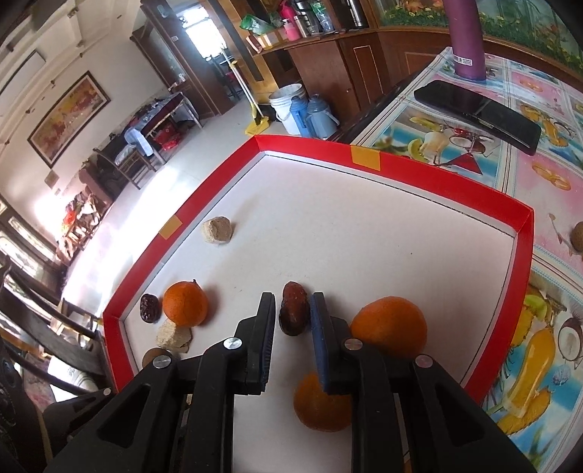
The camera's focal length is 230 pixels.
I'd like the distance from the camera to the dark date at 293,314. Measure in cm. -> The depth is 11.5 cm.
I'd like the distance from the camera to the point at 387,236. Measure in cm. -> The depth is 13.6 cm.
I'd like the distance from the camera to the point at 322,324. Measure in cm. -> The depth is 9.1 cm.
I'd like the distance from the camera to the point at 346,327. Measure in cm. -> The depth is 9.1 cm.
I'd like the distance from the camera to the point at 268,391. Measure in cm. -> The depth is 10.8 cm.
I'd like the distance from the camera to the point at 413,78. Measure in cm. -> The depth is 26.0 cm.
